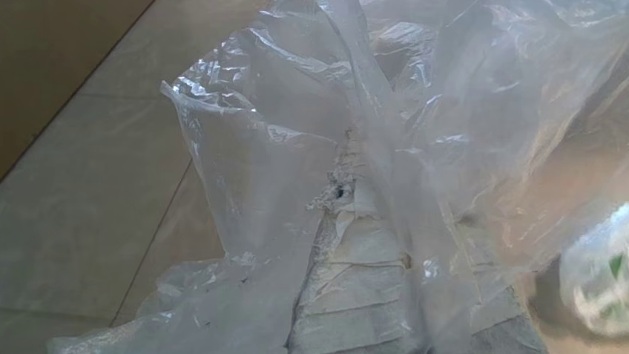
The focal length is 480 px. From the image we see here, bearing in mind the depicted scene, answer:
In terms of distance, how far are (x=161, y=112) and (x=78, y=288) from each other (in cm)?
49.4

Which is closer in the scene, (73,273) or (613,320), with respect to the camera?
(613,320)

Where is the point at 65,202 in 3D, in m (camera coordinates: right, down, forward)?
(-0.514, 0.052, 1.034)

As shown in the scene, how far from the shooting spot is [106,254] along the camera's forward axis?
93.2 cm

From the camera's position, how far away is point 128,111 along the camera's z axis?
1.24 m

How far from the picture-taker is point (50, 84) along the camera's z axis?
119.9 centimetres

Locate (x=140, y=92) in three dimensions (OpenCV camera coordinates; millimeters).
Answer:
(-456, -223, 1293)

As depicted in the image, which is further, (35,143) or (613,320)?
(35,143)

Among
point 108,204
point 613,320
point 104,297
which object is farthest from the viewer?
point 108,204

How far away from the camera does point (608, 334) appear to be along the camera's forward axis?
73.1 cm

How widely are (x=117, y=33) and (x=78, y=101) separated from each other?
0.30 meters

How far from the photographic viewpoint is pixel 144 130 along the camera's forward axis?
3.880 feet

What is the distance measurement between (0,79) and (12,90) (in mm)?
42

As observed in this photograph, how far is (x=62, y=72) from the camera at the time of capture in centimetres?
124.3

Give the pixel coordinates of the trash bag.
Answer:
(504,63)

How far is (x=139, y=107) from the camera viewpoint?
124.6 cm

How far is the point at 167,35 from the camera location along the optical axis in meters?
1.49

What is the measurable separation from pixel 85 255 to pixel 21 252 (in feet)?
0.41
